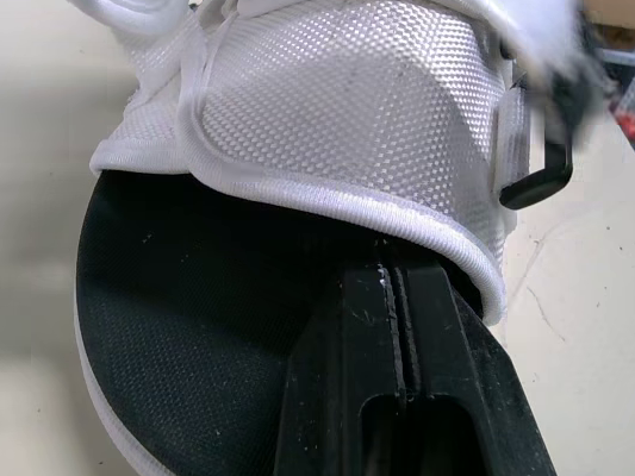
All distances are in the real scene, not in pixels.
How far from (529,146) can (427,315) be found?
5.0cm

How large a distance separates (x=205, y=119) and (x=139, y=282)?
0.124 feet

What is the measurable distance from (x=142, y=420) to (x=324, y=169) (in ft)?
0.18

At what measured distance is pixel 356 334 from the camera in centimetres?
6.3

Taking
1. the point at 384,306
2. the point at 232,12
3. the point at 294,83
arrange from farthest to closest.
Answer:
1. the point at 232,12
2. the point at 294,83
3. the point at 384,306

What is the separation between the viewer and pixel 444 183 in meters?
0.09

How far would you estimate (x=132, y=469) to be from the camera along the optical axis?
0.285 ft

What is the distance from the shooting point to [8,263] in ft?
0.38

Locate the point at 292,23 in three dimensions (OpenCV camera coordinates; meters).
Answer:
(-0.005, -0.047, 0.100)

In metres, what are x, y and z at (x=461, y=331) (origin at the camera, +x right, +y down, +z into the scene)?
(0.020, 0.013, 0.064)

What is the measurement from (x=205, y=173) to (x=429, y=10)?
0.06m

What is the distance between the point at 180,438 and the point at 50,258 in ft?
0.20

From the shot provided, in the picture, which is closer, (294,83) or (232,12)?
(294,83)

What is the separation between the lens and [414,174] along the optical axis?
8.2 cm

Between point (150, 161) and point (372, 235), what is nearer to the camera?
point (372, 235)

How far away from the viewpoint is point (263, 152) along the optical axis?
0.278 feet

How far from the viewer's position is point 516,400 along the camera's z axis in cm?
6.1

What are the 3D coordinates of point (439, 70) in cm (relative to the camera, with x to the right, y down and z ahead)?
(2.4, -3.4, 9.2)

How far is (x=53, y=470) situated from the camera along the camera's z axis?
86 millimetres

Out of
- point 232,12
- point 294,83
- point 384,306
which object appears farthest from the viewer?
point 232,12

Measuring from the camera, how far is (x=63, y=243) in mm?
121

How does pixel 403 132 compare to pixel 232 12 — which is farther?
pixel 232 12
